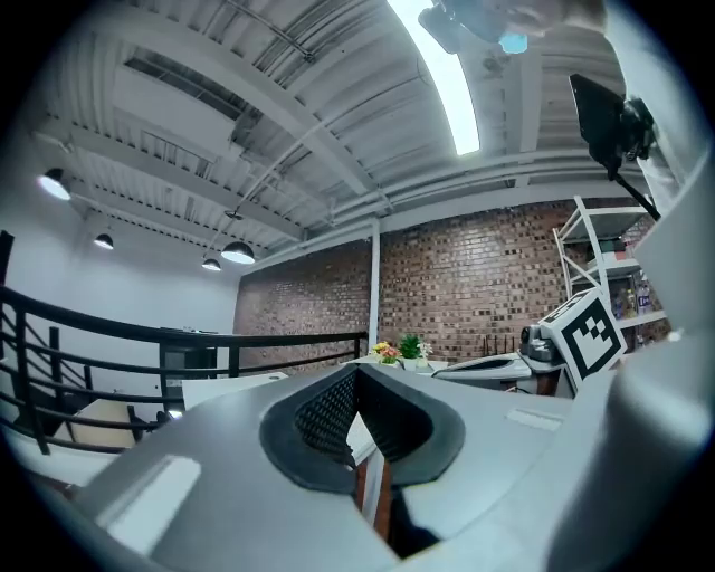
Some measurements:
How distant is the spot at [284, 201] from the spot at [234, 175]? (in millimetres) 915 mm
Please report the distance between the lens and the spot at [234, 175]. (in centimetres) 190.1 cm
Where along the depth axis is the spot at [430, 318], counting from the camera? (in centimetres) 177.5 cm
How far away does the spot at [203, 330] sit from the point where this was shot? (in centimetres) 406.2 cm
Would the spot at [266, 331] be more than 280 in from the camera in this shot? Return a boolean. false
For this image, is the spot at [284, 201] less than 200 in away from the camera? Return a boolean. true
